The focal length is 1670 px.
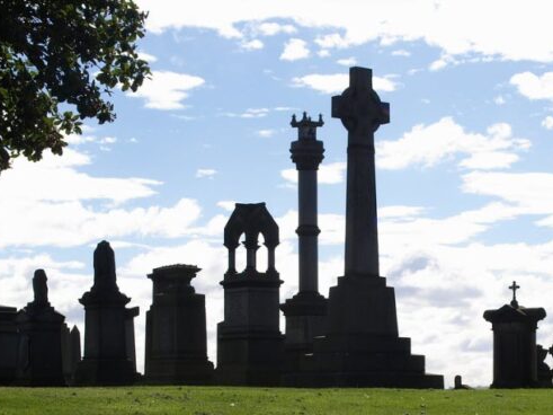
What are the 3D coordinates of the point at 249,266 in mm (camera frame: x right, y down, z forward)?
(-675, 1482, 41942)

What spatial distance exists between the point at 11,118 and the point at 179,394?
22.2ft

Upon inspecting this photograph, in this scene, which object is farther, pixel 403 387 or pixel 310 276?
pixel 310 276

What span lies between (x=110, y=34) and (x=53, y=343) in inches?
718

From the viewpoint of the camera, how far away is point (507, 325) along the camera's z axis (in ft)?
120

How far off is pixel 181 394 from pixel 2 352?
12.6 metres

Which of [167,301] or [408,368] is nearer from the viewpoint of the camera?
[408,368]

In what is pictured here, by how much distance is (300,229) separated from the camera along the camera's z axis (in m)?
46.6

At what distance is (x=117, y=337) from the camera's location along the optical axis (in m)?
36.5

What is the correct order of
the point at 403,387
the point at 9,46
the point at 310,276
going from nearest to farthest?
1. the point at 9,46
2. the point at 403,387
3. the point at 310,276

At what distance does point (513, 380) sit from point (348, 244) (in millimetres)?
5639

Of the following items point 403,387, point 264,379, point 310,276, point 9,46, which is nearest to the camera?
point 9,46

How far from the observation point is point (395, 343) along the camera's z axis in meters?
32.9

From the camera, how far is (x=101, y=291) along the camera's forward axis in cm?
3635

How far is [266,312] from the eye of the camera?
40.3 m

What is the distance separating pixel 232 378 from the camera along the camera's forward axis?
37.1 meters

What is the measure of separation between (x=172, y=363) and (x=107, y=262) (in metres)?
3.40

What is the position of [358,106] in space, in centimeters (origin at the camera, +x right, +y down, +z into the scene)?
(165, -203, 3352)

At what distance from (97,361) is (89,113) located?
62.3 ft

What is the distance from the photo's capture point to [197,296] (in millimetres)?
39095

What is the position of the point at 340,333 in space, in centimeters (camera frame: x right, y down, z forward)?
(125, 246, 3264)

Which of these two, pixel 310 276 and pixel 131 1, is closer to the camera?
pixel 131 1

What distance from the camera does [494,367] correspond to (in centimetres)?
3676
